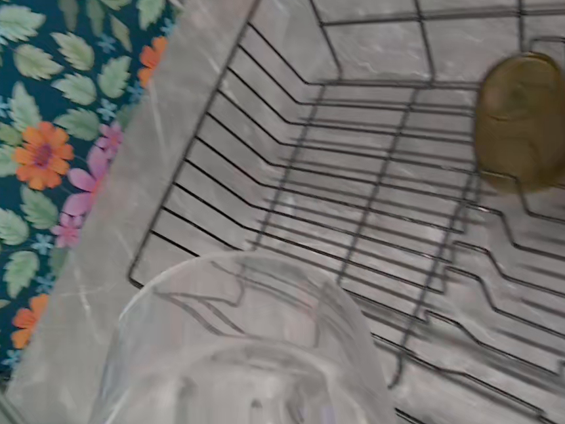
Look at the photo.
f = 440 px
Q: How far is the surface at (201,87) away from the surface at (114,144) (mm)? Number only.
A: 240
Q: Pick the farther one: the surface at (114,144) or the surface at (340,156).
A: surface at (114,144)
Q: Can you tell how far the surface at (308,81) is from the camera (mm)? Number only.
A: 573
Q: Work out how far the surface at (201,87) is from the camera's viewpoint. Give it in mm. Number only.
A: 685
